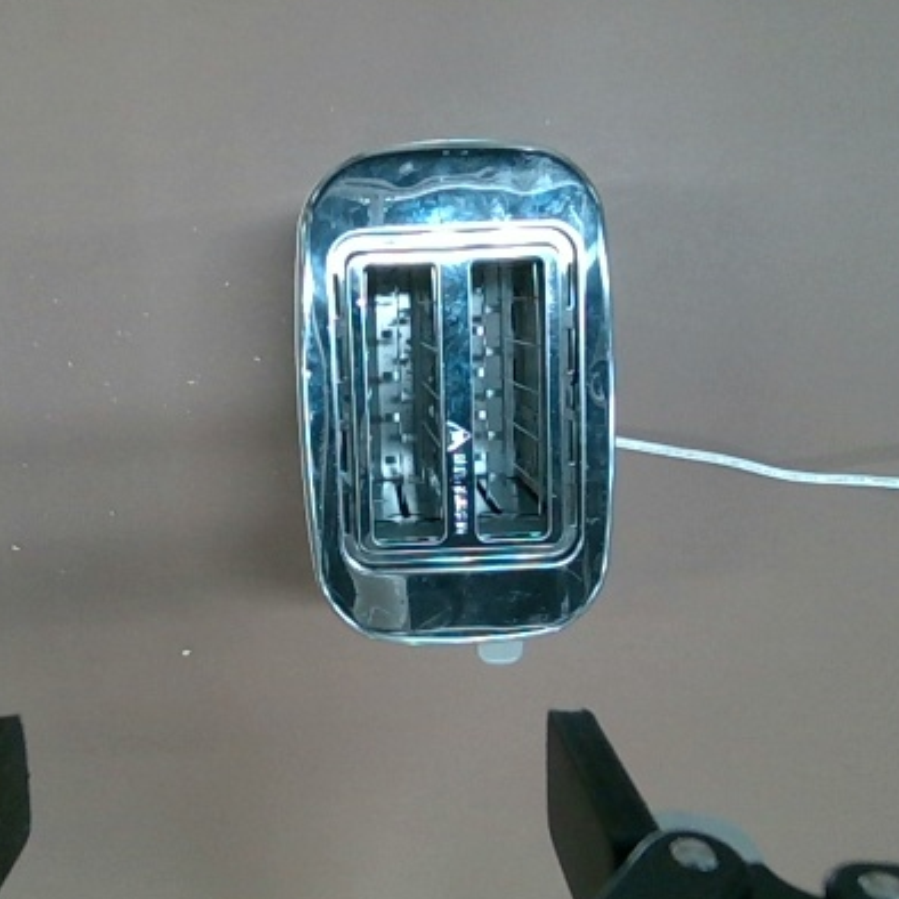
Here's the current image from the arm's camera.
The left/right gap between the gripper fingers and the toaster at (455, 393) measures 3 inches to the right.
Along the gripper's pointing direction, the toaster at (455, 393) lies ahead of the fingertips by 11 inches.
